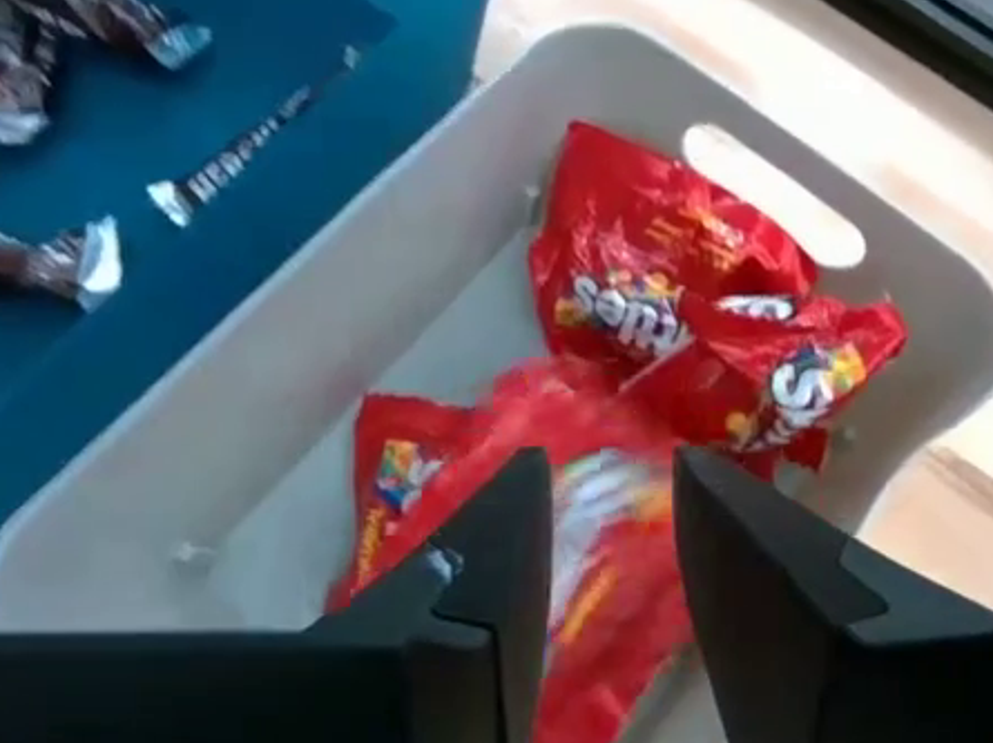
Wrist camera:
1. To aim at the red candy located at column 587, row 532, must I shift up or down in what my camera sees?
Go down.
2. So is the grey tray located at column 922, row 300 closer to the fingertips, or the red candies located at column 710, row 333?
Closer one's the red candies.
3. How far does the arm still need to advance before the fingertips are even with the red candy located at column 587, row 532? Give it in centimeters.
6.3 cm in the pointing direction.
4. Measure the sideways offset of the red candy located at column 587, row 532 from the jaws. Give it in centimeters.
Approximately 0.4 cm left.
